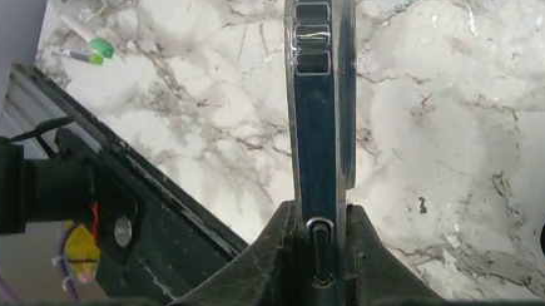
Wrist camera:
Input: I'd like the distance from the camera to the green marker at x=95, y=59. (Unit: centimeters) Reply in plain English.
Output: The camera depth at the green marker at x=95, y=59 is 51.7 cm.
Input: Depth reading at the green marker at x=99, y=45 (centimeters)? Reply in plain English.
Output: The camera sees the green marker at x=99, y=45 at a depth of 51.0 cm.
